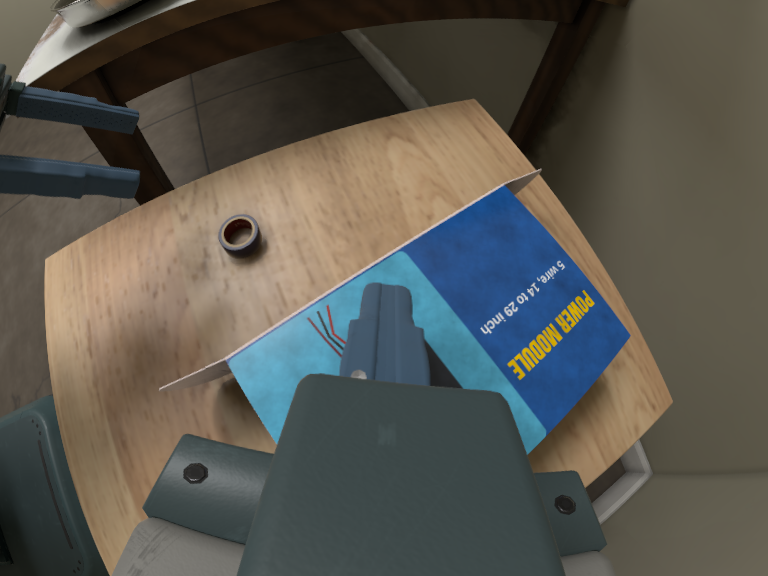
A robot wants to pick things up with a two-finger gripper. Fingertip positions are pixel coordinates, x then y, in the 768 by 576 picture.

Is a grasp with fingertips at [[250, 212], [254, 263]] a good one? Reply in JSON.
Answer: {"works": true}

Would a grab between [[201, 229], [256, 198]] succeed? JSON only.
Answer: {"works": false, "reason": "misses"}

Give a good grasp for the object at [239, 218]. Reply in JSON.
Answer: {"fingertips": [[213, 255], [270, 223]]}

